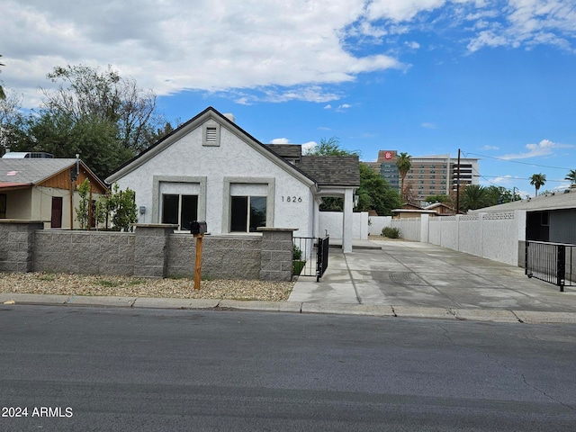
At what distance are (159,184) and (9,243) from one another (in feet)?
21.2

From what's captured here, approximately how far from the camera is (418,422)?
407 centimetres

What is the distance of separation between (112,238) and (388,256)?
13132 millimetres

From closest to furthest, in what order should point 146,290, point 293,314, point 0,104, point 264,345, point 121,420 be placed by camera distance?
point 121,420, point 264,345, point 293,314, point 146,290, point 0,104

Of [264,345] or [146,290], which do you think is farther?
[146,290]

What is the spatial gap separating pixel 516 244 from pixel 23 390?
17061 mm

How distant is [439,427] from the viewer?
397 cm

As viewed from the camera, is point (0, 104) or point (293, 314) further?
point (0, 104)

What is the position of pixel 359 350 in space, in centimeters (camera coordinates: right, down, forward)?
(100, 188, 636)

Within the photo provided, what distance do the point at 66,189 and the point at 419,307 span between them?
24.1m

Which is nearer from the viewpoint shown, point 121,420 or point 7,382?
point 121,420

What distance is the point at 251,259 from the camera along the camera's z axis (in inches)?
474

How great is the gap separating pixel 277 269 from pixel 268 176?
260 inches

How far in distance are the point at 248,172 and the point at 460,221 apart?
13.9m

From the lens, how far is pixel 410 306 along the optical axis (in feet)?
31.5

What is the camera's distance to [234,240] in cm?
1208

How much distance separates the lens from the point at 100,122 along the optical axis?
126ft

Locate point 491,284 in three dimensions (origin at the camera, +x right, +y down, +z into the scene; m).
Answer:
(5.67, 1.91, 12.66)

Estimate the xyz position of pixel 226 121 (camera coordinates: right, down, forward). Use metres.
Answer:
(-2.39, -3.65, 17.67)

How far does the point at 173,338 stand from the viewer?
6.79m

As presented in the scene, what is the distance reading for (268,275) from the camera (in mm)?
11820

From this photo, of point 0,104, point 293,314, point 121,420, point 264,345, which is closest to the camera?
point 121,420

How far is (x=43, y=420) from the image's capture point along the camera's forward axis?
3945mm
